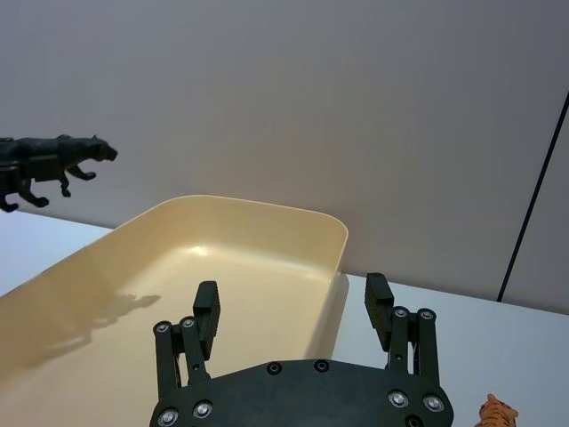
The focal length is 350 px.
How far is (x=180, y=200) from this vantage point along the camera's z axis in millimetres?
468

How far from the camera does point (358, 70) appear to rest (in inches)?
14.10

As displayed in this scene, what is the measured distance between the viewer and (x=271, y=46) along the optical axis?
37.1 cm

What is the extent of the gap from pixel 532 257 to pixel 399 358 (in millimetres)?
357

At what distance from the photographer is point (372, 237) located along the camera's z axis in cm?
44.1

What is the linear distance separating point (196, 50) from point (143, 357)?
330 millimetres

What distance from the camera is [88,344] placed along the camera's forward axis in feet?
1.108

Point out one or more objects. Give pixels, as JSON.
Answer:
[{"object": "orange tiger toy", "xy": [498, 414]}]

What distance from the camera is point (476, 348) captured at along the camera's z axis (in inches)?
14.01

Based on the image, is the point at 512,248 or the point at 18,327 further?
the point at 512,248

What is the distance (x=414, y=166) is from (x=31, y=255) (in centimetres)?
51.4

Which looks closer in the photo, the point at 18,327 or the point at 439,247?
the point at 18,327

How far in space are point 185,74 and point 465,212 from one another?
0.362 meters

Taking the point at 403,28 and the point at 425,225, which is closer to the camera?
the point at 403,28

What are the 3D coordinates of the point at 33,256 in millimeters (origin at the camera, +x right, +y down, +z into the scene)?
(-348, 59, 475)

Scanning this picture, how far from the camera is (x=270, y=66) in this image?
0.380 meters

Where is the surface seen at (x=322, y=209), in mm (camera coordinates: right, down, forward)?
(46, -5, 444)

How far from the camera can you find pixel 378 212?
424mm
